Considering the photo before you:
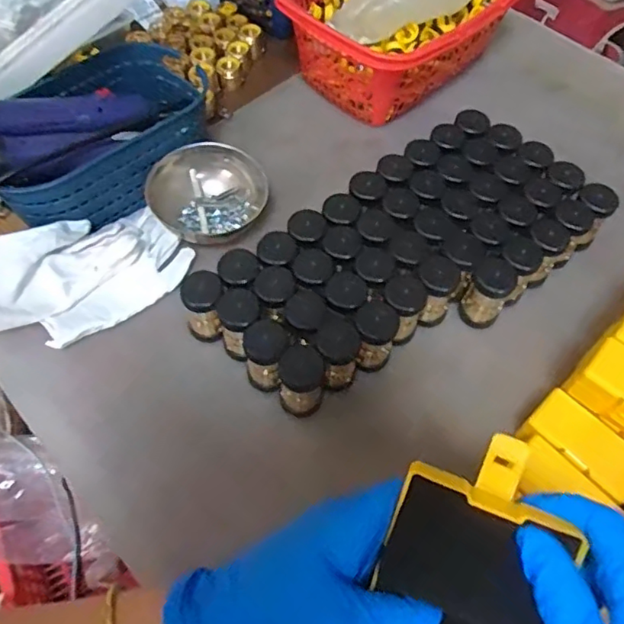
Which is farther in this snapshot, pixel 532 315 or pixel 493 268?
pixel 532 315

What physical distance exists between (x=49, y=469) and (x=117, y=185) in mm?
480

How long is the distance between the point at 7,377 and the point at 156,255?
6.32 inches

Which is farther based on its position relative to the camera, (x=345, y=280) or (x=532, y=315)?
(x=532, y=315)

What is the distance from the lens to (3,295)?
0.484 m

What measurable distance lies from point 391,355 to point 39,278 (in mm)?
317

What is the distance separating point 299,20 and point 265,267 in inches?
11.44

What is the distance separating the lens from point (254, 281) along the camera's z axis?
467 mm

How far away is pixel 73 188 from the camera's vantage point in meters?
0.494

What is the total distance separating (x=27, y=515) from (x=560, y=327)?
73.5 centimetres

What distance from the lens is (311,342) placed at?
443mm

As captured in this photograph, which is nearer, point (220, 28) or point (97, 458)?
point (97, 458)

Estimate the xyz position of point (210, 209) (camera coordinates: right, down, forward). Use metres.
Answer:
(-0.102, -0.103, 0.556)

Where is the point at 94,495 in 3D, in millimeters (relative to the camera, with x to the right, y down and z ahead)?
(-176, 146, 479)

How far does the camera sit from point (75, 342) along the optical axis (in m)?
0.492

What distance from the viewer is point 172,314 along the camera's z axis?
513 mm

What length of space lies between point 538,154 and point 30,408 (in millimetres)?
513

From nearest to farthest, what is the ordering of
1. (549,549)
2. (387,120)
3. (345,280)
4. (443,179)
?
(549,549)
(345,280)
(443,179)
(387,120)

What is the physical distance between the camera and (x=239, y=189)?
57.9 centimetres

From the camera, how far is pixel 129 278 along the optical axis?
523 millimetres

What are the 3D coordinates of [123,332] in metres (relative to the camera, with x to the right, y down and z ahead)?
(-0.167, 0.017, 0.506)

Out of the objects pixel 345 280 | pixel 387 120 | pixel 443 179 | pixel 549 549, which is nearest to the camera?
pixel 549 549

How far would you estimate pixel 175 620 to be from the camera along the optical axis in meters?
0.276
